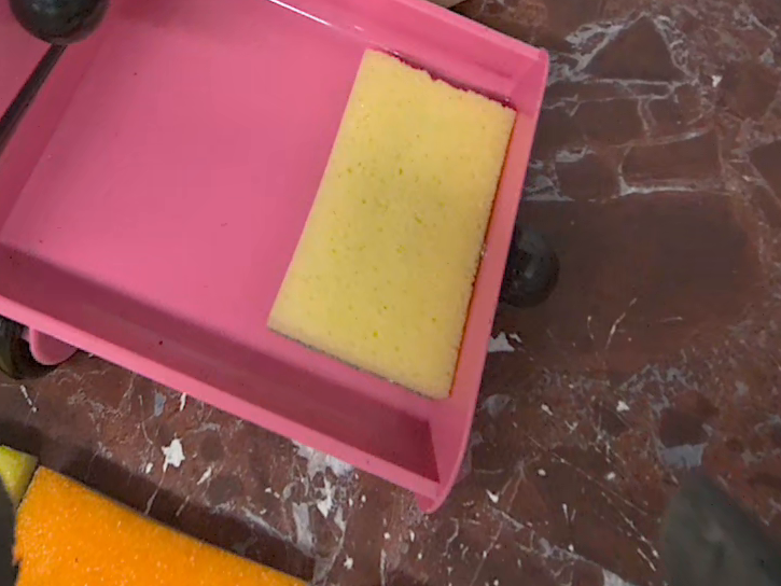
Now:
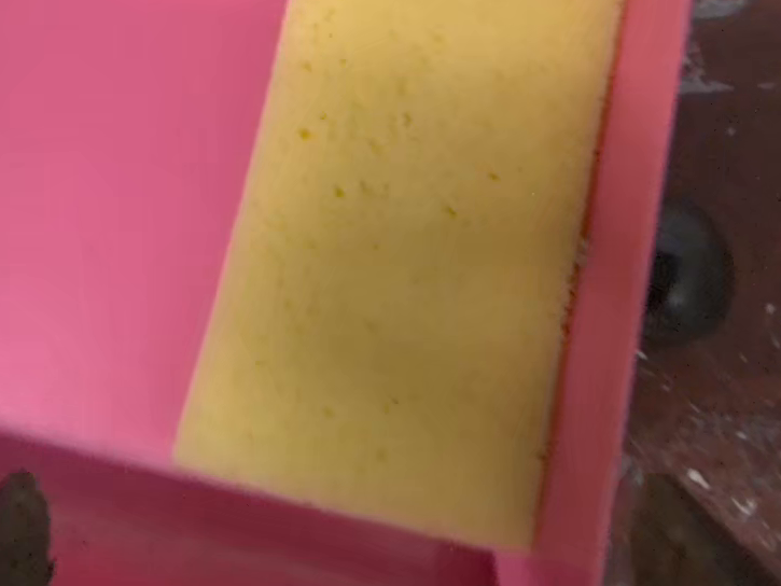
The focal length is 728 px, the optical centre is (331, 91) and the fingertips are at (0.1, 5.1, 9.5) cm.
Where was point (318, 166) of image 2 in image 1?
[354, 187]
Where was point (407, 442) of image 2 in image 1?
[389, 329]
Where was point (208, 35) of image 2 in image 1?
[299, 123]
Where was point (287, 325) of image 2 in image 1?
[333, 261]
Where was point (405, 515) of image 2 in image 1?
[386, 365]
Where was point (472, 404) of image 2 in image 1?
[423, 315]
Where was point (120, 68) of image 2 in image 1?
[252, 133]
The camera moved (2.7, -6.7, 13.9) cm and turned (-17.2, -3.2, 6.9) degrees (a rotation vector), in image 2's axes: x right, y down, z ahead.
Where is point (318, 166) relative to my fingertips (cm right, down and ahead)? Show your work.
Match in image 1: (354, 187)
Lens distortion: small
Corrected for the turn = (354, 187) rotated by (17.2, 3.2, -6.9) degrees = (393, -39)
Shift in y = -39 - 166 = -205 px
Pixels from centre = -39 - 91 = -130 px
Depth = (focal length × move down - pixels from centre × move ahead) / shift = (728 × (-6.7) - (-130) × 13.9) / (-205) = (-4877.6 - (-1807)) / (-205) = -3070.6 / (-205) = 15.0 cm
Right of the camera = (x - centre x) × depth / focal length = (318 - 331) × 15.0 / 728 = -0.3 cm
Down from the camera = (y - centre y) × depth / focal length = (166 - 91) × 15.0 / 728 = 1.5 cm
From the fingertips = (right, down, depth) - fingertips = (-0.3, 1.5, 15.0) - (0.1, 5.1, 9.5) = (-0.4, -3.6, 5.5) cm
If I closed now, would that point be between the fingertips? no
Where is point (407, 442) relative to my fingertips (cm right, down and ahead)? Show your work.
Match in image 1: (389, 329)
Lens distortion: small
Corrected for the turn = (389, 329) rotated by (17.2, 3.2, -6.9) degrees = (441, 93)
Shift in y = 93 - 442 = -349 px
Pixels from centre = 93 - 91 = 2 px
Depth = (focal length × move down - pixels from centre × move ahead) / shift = (728 × (-6.7) - 2 × 13.9) / (-349) = (-4877.6 - 27.8) / (-349) = -4905.4 / (-349) = 14.1 cm
Right of the camera ≈ 1.5 cm
Down from the camera ≈ 6.3 cm
From the fingertips = (right, down, depth) - fingertips = (1.5, 6.3, 14.1) - (0.1, 5.1, 9.5) = (1.4, 1.2, 4.6) cm
If I closed now, would that point be between the fingertips? no
